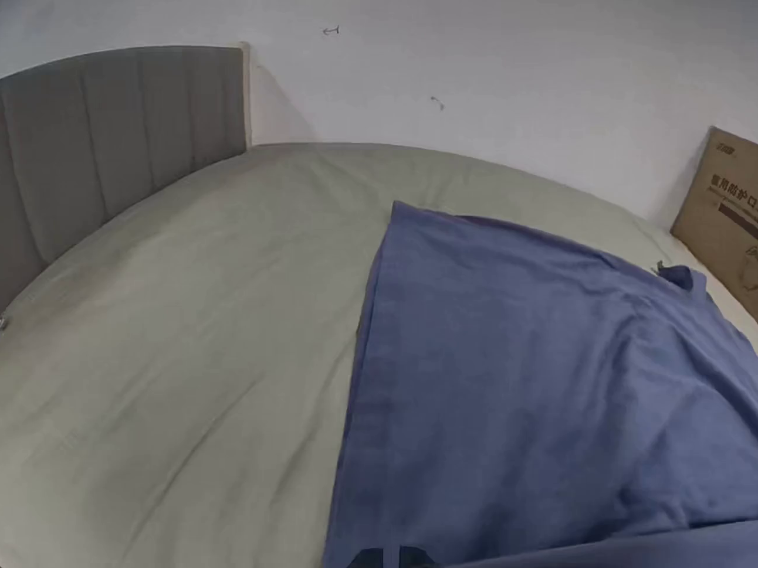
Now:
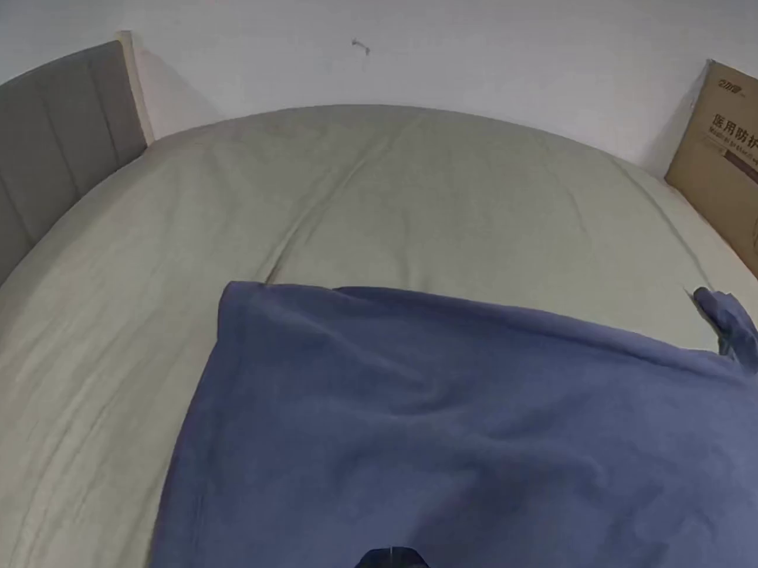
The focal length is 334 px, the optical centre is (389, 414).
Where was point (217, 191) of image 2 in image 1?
[351, 182]
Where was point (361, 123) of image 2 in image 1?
[438, 163]
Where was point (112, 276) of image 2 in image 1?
[283, 207]
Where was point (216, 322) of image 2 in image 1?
[389, 236]
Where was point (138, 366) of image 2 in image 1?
[335, 244]
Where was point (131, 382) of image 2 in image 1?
[332, 249]
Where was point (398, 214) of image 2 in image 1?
[483, 215]
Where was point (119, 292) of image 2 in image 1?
[296, 214]
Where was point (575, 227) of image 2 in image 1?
[592, 241]
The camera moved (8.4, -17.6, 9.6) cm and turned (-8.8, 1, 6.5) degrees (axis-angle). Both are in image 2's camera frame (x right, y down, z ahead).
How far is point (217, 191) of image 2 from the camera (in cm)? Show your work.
Match in image 1: (351, 182)
Lens distortion: too large to triangulate
Depth ~ 29.9 cm
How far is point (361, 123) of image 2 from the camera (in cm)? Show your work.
Match in image 1: (438, 163)
Lens distortion: too large to triangulate
Depth ~ 44.9 cm
